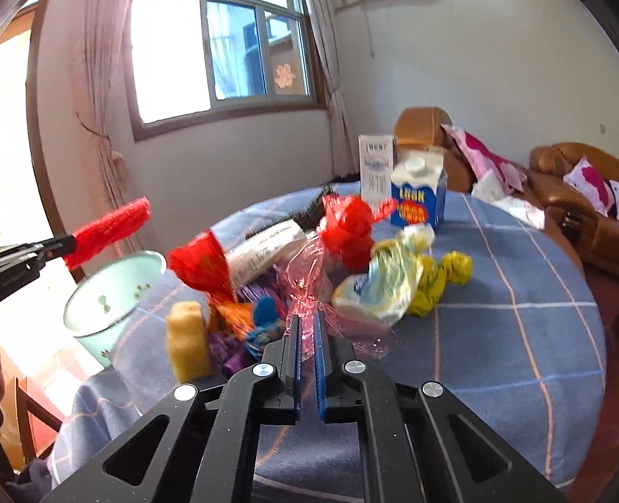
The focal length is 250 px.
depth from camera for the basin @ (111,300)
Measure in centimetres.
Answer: 38.7 cm
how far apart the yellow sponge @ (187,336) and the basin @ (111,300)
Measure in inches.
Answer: 15.1 in
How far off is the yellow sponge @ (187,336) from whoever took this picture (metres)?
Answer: 0.164 m
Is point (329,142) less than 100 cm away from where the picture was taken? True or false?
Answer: False
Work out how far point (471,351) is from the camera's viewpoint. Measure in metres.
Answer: 0.161 m
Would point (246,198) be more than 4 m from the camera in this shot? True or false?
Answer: False
